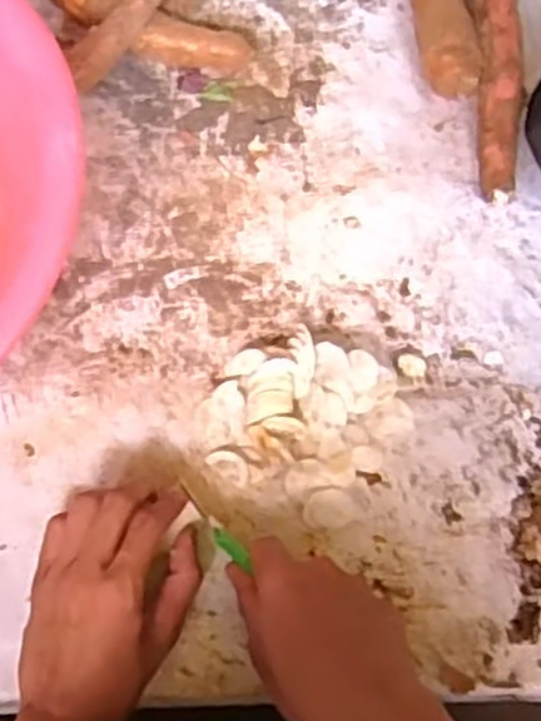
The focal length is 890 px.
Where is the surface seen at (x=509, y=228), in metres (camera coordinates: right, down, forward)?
(0.173, -0.097, 0.655)

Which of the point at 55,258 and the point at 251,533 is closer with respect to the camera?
the point at 55,258

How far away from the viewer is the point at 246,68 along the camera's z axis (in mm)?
685

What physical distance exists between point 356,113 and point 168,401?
0.274 m

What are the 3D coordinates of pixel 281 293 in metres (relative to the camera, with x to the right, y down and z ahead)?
(0.007, -0.047, 0.616)

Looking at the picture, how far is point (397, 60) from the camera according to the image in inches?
27.58

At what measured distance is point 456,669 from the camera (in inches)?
21.13

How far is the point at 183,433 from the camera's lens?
1.852ft

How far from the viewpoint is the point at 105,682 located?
462mm

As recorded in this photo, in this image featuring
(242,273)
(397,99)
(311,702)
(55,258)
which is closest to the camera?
(311,702)

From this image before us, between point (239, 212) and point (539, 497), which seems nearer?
point (539, 497)

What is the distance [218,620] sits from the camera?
52.8 centimetres

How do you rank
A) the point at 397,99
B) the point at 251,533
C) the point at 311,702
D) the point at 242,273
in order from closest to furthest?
the point at 311,702 → the point at 251,533 → the point at 242,273 → the point at 397,99

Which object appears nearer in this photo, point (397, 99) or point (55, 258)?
point (55, 258)

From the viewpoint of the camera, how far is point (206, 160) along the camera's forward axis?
2.130 ft

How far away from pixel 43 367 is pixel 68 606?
16.7 cm

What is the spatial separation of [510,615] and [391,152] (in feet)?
1.109

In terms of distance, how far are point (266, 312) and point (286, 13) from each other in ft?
0.867

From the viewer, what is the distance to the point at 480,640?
0.543 meters

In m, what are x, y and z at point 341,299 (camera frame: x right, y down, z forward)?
(0.049, -0.042, 0.619)

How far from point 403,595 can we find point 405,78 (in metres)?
0.394

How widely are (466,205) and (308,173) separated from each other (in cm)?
11.8

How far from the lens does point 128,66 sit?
2.206 feet
